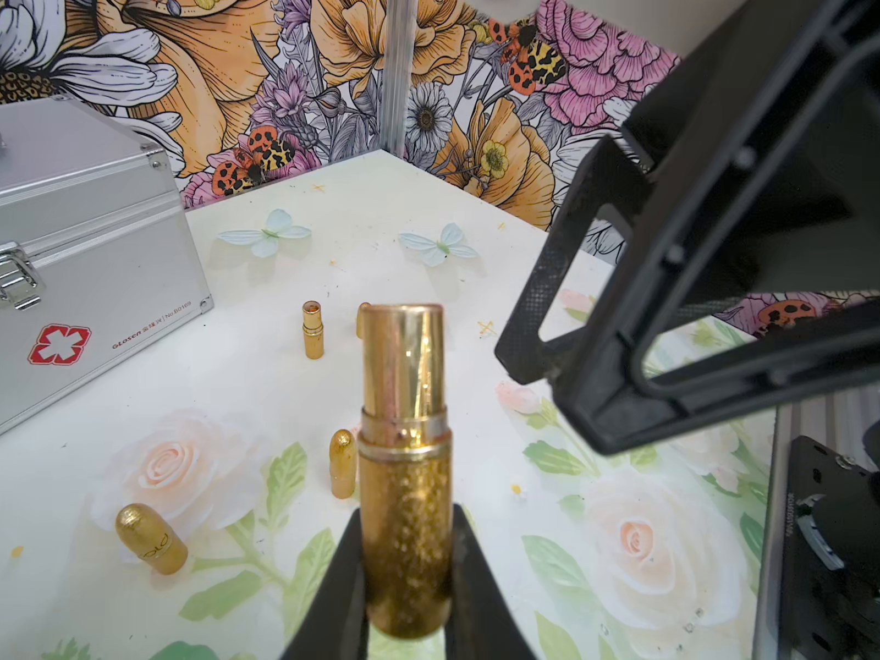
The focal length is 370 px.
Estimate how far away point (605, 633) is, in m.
0.25
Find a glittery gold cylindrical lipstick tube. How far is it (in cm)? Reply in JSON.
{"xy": [405, 436], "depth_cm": 6.6}
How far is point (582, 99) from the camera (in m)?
0.55
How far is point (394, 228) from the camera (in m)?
0.57
